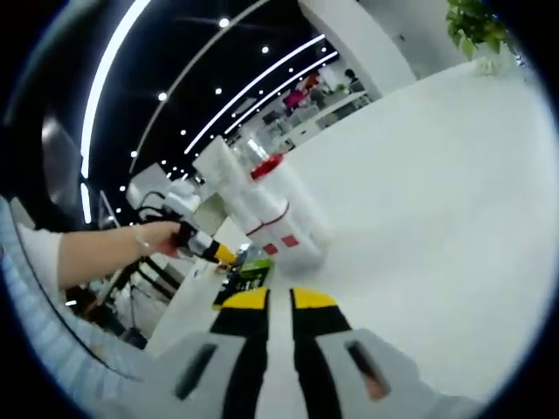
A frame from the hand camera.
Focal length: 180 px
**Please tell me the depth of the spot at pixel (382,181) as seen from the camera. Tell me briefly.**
25.3 cm or so.

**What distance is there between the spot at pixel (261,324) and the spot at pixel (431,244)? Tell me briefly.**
About 15.7 cm.

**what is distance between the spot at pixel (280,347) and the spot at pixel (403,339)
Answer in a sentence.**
I'd say 11.6 cm.

